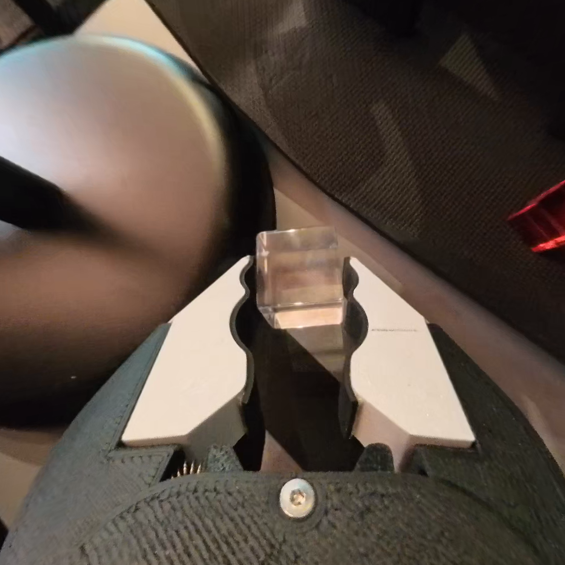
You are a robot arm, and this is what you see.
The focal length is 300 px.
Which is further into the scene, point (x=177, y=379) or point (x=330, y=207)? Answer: Point (x=330, y=207).
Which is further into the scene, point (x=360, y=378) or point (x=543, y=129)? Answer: Point (x=543, y=129).
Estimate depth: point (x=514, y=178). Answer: 6.4 inches.
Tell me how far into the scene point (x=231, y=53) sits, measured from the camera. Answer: 7.4 inches.
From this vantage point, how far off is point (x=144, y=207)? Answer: 6.6 inches.
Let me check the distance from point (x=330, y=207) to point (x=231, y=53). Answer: 4.3 inches.
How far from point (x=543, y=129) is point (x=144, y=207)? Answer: 9.0 inches.
